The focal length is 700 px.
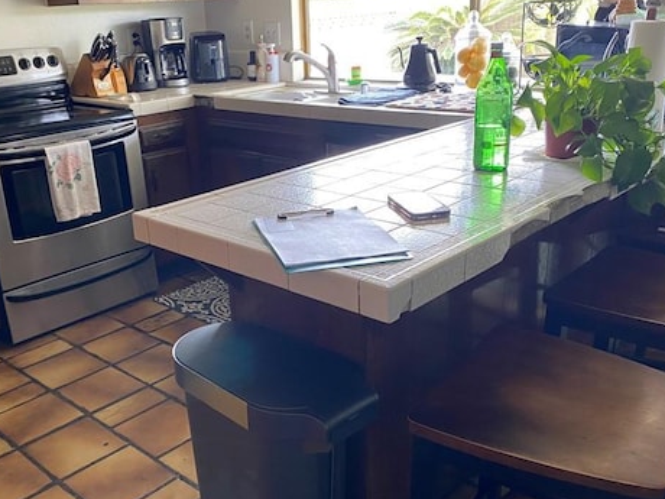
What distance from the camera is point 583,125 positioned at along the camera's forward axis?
5.24ft

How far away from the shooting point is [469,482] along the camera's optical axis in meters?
1.90

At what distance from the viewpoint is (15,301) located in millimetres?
2770

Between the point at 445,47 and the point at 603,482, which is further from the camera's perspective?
the point at 445,47

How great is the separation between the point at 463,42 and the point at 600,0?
0.57m

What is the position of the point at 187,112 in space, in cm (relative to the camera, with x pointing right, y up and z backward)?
(-71, 67, -336)

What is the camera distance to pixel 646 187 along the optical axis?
156 centimetres

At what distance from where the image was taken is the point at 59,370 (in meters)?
2.63

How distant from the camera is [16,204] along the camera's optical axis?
2.71m

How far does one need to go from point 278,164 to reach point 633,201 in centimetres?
182

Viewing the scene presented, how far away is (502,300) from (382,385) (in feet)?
1.63

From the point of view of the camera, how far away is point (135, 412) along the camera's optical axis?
7.64ft

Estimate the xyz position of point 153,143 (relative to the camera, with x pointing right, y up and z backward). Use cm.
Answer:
(-84, 50, -324)

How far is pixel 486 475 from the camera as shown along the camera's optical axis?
119cm

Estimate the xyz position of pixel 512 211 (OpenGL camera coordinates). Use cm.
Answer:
(34, 7, -134)

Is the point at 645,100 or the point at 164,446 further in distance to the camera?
the point at 164,446

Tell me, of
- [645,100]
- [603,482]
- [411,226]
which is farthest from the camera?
[645,100]

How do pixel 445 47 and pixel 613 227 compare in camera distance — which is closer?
pixel 613 227

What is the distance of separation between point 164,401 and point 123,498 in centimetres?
50

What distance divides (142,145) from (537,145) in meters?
1.94

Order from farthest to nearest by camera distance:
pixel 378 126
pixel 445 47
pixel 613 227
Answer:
1. pixel 445 47
2. pixel 378 126
3. pixel 613 227

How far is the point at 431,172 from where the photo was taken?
5.42 feet

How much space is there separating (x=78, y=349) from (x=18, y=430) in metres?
0.58
